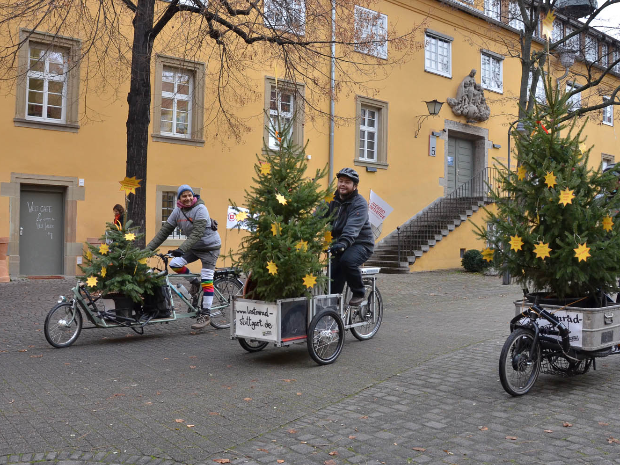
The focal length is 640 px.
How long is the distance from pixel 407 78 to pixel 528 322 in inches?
673

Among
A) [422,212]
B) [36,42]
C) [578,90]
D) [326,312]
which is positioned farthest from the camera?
[422,212]

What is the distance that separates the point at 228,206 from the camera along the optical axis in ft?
56.8

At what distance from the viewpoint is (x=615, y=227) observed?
5464 millimetres

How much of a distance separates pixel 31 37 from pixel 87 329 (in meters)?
8.56

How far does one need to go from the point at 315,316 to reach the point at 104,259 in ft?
8.93

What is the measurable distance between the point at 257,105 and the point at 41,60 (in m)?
6.91

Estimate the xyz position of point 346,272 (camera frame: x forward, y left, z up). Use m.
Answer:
(6.96, -0.39, -0.44)

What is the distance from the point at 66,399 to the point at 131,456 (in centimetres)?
149

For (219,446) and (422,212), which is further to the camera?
(422,212)

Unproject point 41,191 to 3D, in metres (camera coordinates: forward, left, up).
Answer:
(15.02, 6.26, 0.97)

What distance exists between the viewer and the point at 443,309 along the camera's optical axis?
429 inches

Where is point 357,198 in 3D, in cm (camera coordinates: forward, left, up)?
(700, -52, 38)

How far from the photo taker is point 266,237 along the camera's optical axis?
20.8ft

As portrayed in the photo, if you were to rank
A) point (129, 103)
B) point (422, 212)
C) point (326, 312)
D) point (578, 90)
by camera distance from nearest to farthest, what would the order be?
point (326, 312)
point (129, 103)
point (578, 90)
point (422, 212)

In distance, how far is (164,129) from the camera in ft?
54.5

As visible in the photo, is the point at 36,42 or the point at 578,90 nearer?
the point at 36,42

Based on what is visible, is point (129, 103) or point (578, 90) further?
point (578, 90)

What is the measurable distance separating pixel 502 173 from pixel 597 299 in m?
1.38

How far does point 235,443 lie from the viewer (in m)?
4.09

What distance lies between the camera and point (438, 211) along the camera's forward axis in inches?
851

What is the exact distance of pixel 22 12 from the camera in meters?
10.3

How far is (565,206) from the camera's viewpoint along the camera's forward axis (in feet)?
17.8
